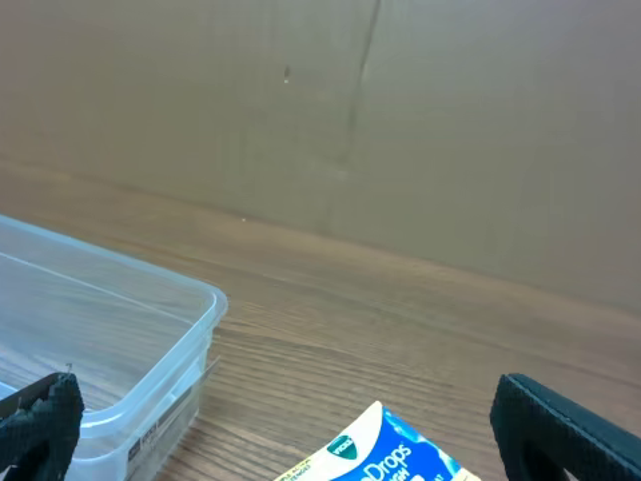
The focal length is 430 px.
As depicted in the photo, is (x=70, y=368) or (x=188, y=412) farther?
(x=70, y=368)

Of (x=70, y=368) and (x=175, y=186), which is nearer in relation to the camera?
(x=70, y=368)

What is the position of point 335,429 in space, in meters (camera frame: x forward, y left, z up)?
(0.330, -0.011, -0.143)

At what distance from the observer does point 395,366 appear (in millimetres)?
412

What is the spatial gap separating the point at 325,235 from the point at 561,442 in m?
0.587

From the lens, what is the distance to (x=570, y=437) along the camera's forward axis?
7.3cm

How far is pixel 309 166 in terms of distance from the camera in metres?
0.636

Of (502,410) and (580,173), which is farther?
(580,173)

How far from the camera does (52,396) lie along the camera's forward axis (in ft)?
0.266

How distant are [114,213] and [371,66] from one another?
41.3 centimetres

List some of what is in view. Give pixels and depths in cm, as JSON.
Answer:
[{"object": "blue packet", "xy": [393, 453], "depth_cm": 28.1}]

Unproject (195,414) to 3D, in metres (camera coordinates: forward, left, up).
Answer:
(0.300, 0.089, -0.124)

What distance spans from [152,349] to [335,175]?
0.391 meters

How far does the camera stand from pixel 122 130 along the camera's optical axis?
67.1cm

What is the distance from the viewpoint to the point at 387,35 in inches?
22.03

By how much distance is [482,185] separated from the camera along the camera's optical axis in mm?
601

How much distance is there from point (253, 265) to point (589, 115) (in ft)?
1.465

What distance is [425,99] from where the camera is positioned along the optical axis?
0.577m
